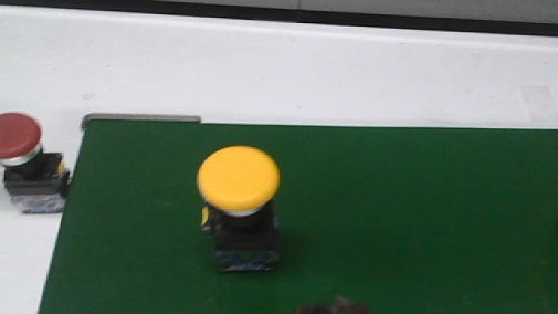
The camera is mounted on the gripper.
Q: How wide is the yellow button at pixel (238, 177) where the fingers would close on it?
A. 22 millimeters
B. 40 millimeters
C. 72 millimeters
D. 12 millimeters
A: B
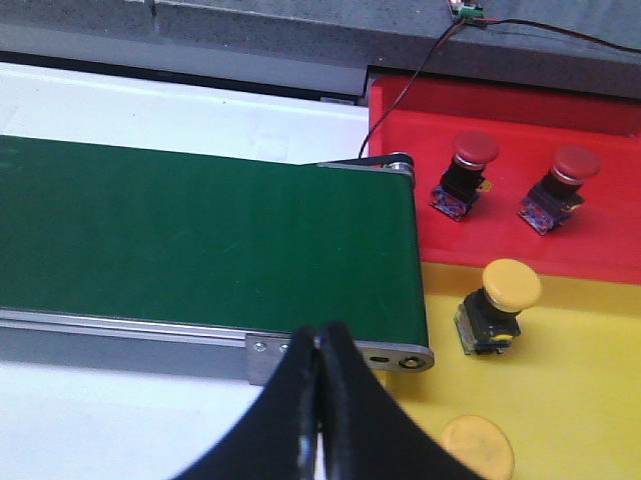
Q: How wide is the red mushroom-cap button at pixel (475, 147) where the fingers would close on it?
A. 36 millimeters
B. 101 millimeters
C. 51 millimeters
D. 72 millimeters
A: A
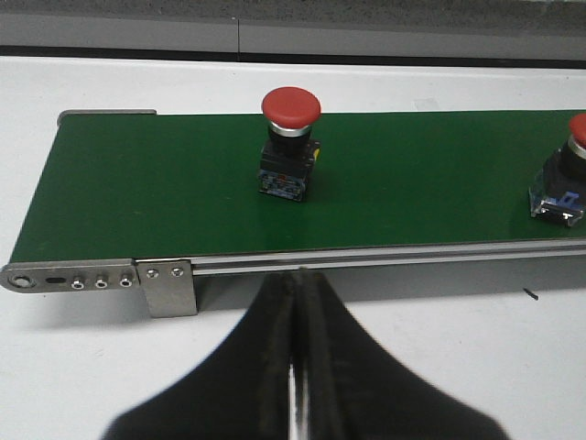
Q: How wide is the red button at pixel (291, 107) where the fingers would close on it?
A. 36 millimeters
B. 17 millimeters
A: A
